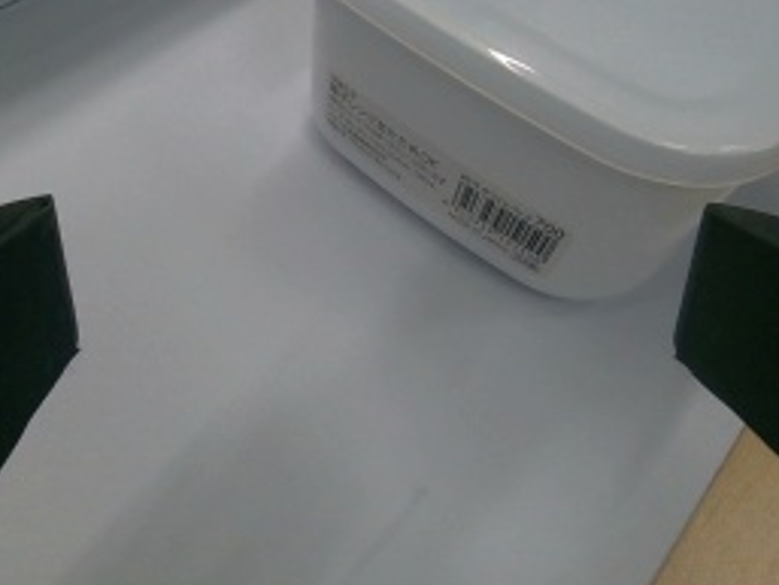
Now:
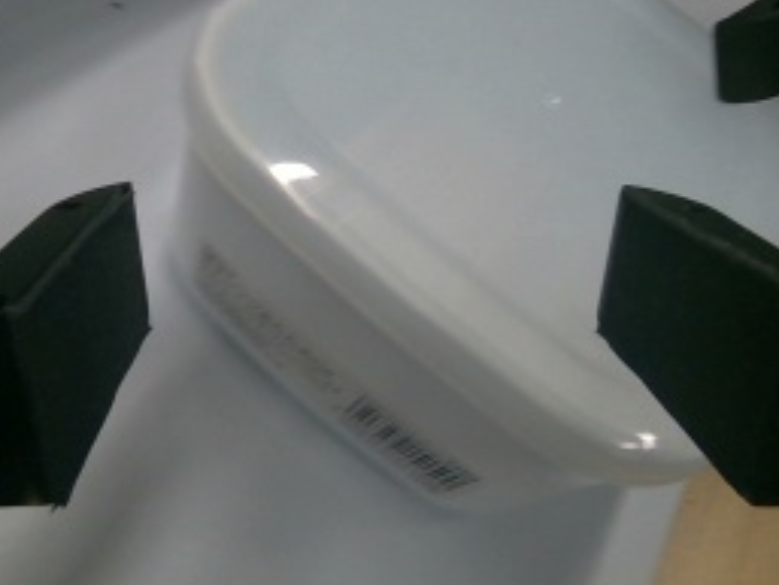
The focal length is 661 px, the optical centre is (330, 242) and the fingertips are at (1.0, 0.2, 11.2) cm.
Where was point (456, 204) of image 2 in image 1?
out of view
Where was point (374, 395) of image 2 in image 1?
[470, 170]
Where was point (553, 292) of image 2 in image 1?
[625, 54]
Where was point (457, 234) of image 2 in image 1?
[530, 15]
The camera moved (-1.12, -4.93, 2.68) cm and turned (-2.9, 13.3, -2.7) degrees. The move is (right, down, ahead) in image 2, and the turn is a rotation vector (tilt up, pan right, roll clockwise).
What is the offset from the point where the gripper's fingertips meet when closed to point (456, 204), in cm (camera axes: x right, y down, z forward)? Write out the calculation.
In image 1: out of view, so can't triangulate
Depth ≈ 10.6 cm
Right of the camera = (x − centre x) × depth ÷ focal length = (456 − 330) × 10.6 ÷ 661 = 2.0 cm
Down from the camera = (y − centre y) × depth ÷ focal length = (204 − 242) × 10.6 ÷ 661 = -0.6 cm
From the fingertips = (right, down, depth) − fingertips = (2.0, -0.6, 10.6) − (1.0, 0.2, 11.2) = (1.0, -0.8, -0.6) cm
Would closing now pinch that exact spot? yes
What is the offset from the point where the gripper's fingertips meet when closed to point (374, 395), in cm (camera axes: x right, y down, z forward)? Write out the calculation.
In image 1: (470, 170)
Lens distortion: small
Corrected for the turn = (470, 170) rotated by (2.9, -13.3, 2.7) degrees = (319, 141)
Disparity in y = 141 − 395 = -254 px
Pixels from centre = 141 − 242 = -101 px
Depth = (focal length × move down − pixels from centre × move ahead) ÷ disparity = (661 × (-4.93) − (-101) × 2.68) ÷ (-254) = (-3258.73 − (-270.68)) ÷ (-254) = -2988.05 ÷ (-254) = 11.8 cm
Right of the camera = (x − centre x) × depth ÷ focal length = (374 − 330) × 11.8 ÷ 661 = 0.8 cm
Down from the camera = (y − centre y) × depth ÷ focal length = (395 − 242) × 11.8 ÷ 661 = 2.7 cm
From the fingertips = (right, down, depth) − fingertips = (0.8, 2.7, 11.8) − (1.0, 0.2, 11.2) = (-0.2, 2.5, 0.6) cm
Would closing now pinch that exact spot? no
